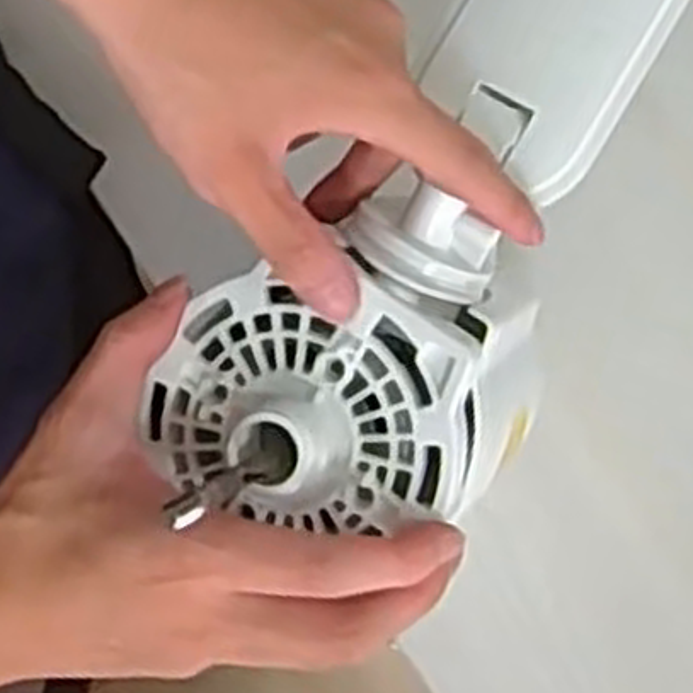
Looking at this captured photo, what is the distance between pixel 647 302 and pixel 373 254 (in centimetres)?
21.1

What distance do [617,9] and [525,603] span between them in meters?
0.266

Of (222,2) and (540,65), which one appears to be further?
(540,65)

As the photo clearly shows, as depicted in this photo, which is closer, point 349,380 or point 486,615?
point 349,380

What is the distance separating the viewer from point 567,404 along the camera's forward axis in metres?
0.603

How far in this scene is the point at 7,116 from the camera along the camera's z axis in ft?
1.673

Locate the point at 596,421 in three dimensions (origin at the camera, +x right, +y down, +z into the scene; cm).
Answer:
(11.5, 3.4, 60.2)

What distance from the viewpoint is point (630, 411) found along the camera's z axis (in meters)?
0.601

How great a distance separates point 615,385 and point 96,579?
0.275 metres

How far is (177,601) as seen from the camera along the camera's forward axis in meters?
0.429

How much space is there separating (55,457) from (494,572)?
22.7 centimetres

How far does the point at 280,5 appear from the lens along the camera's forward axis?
0.384 m

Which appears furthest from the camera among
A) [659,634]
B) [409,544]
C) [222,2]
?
[659,634]

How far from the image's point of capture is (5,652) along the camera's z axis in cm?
43.7

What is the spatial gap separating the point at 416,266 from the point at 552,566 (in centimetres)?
20.4

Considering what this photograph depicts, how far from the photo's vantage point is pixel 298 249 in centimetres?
41.3

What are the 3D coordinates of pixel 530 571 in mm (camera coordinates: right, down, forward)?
(82, 99, 587)

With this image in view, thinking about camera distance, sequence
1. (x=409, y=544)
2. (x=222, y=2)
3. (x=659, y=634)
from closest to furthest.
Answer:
(x=222, y=2) → (x=409, y=544) → (x=659, y=634)

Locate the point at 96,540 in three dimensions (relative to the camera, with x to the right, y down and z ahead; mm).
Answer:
(-79, 61, 426)

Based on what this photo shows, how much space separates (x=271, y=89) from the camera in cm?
38.7

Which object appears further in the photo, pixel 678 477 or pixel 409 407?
pixel 678 477

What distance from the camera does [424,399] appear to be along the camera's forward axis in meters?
0.434

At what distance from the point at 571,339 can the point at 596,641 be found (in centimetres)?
13.5
